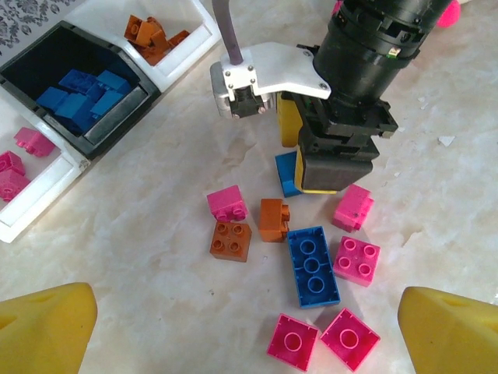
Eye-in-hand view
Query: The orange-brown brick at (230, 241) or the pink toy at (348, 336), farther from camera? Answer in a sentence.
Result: The orange-brown brick is further away.
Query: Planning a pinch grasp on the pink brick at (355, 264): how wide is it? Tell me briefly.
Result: About 0.031m, judging by the image.
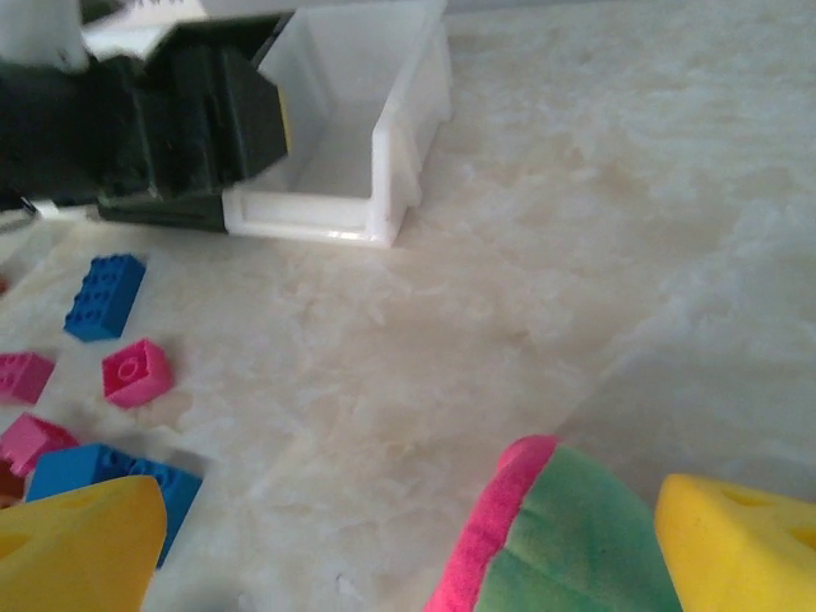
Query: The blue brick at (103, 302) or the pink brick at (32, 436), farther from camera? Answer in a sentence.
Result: The blue brick is further away.
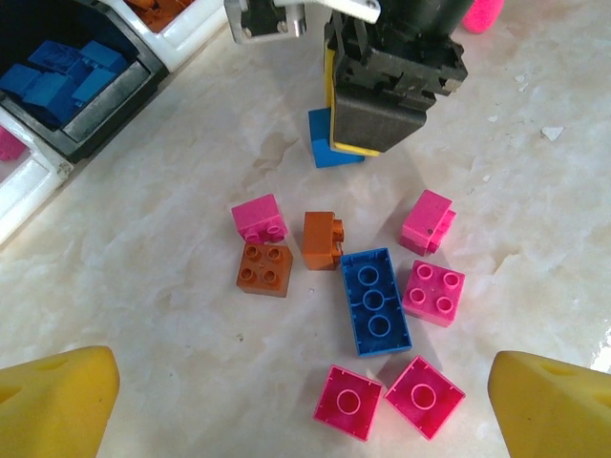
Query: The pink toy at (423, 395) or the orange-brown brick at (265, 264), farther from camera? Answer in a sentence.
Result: The orange-brown brick is further away.
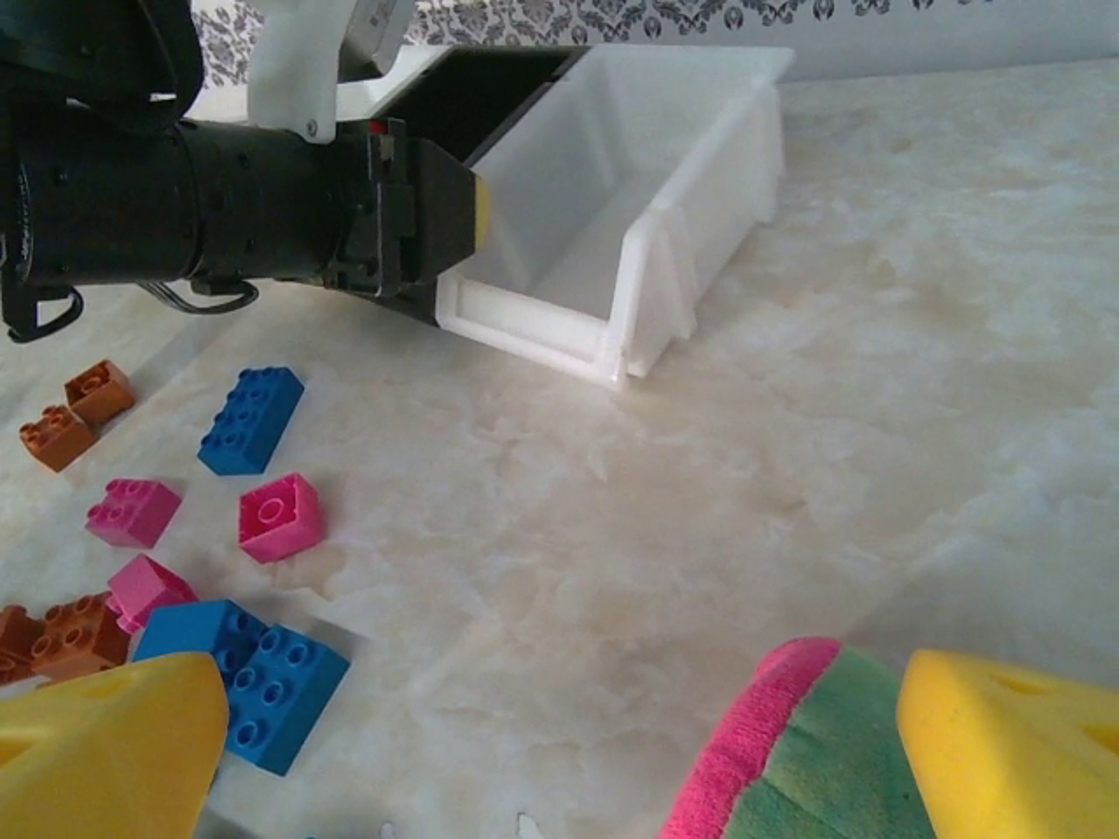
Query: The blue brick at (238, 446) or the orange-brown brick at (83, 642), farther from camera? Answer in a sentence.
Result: The blue brick is further away.
